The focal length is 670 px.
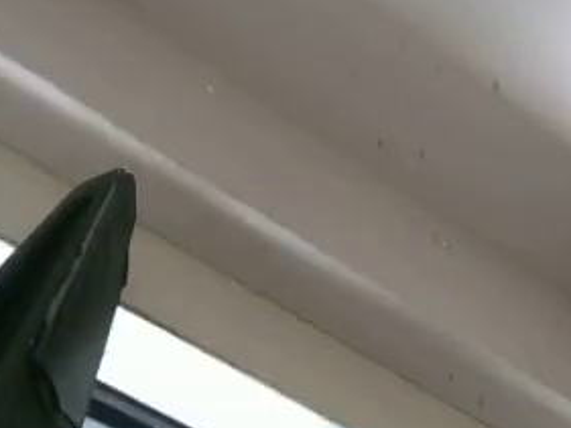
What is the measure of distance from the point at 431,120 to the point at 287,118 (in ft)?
0.188

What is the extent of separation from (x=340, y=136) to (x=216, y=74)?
0.054 m

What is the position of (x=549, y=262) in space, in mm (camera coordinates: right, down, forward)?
(115, 21, 280)

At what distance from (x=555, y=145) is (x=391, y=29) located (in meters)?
0.082

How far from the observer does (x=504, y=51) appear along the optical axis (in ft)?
0.817

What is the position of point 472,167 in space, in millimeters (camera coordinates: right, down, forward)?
(77, -19, 266)

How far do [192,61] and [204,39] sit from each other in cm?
1.2

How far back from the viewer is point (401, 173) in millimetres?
268

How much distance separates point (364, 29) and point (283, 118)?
0.151 ft

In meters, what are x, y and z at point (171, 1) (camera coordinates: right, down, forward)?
(-0.042, -0.080, 0.250)

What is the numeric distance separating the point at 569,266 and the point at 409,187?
0.265 ft

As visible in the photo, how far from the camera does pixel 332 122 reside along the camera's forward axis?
26.2 cm

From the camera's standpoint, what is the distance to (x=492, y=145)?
263 mm

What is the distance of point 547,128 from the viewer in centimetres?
25.9

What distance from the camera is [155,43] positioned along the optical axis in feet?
0.797

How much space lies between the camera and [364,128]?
26.2 cm

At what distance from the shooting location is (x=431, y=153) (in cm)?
26.5

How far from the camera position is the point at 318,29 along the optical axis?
0.251 m
